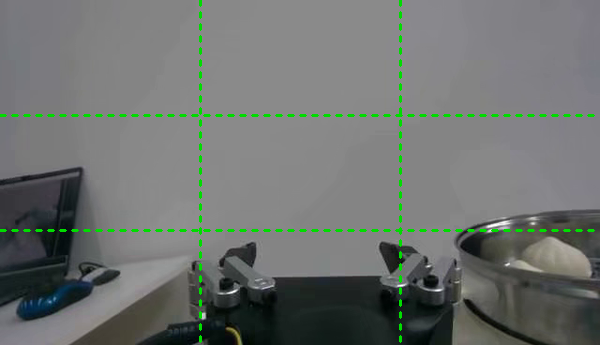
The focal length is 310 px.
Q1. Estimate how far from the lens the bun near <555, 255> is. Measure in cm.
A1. 41.1 cm.

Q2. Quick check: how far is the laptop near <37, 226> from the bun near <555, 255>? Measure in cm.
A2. 96.2 cm.

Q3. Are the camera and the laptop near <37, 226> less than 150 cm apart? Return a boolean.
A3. True

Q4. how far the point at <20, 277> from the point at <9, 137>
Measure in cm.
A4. 33.2 cm.

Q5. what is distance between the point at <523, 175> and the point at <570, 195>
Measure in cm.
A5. 10.2 cm.

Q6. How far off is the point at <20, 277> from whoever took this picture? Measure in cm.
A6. 62.1 cm.

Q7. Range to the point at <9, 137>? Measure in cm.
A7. 71.9 cm.

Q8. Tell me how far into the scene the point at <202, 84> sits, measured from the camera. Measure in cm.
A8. 67.6 cm.

